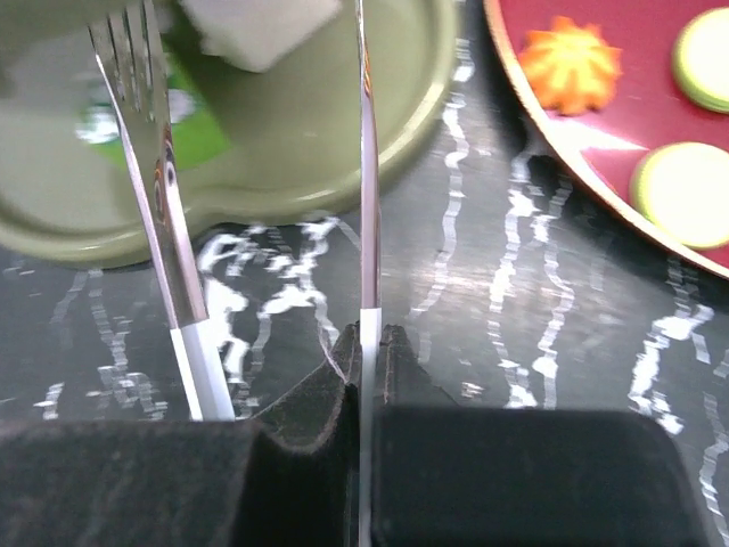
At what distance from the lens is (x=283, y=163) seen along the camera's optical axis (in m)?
0.226

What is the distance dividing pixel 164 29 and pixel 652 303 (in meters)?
0.254

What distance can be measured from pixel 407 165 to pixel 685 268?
4.98 inches

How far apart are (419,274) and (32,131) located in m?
0.200

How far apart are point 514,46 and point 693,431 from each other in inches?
7.10

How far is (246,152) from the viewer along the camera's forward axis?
230 mm

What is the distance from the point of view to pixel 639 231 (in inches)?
7.37

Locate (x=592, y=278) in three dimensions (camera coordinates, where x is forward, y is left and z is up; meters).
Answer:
(0.202, -0.097, -0.002)

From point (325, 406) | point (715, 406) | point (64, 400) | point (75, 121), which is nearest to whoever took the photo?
point (325, 406)

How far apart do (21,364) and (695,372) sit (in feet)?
0.954

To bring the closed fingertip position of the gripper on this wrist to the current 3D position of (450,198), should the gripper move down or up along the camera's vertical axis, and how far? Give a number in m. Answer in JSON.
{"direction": "up", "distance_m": 0.052}

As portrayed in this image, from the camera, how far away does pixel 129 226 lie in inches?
9.03

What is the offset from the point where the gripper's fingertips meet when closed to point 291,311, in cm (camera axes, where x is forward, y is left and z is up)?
(6.8, 3.5, 0.3)

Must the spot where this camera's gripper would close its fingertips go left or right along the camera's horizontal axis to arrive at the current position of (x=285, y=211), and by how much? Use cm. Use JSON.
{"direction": "left", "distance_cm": 3.7}

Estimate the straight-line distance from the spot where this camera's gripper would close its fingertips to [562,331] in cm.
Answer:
9.4

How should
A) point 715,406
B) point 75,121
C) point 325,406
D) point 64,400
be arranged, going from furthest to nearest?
point 75,121 → point 64,400 → point 715,406 → point 325,406

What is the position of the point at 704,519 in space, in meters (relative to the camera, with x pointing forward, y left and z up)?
(0.181, -0.133, -0.096)

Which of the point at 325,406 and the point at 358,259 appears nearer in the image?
the point at 325,406

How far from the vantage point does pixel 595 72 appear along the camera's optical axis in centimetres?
20.3

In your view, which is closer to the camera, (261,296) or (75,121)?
(261,296)

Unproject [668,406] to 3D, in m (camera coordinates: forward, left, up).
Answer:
(0.189, -0.123, -0.054)

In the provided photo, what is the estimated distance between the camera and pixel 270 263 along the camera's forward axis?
8.76 inches

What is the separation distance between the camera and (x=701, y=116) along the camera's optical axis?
0.665 ft

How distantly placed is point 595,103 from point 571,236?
59mm

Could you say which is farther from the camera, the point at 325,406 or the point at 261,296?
the point at 261,296

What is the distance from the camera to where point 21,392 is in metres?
0.228

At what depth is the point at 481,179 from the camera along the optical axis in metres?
0.216
